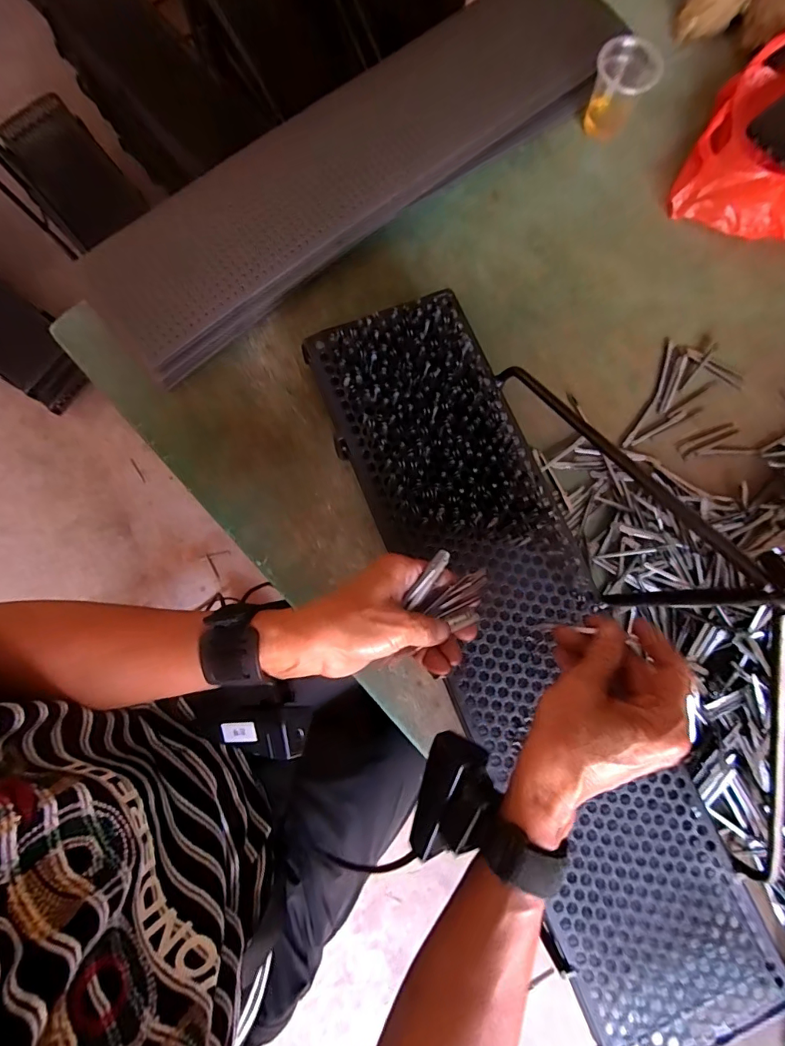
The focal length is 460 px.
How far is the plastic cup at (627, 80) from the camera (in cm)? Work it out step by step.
Endpoints: (653, 46), (584, 132)
Physical span: about 12.2 cm
Apparent span = sqrt((653 - 584)^2 + (132 - 46)^2) = 110 px
Depth = focal length * physical span / apparent span = 460 * 12.2 / 110 = 51.0 cm
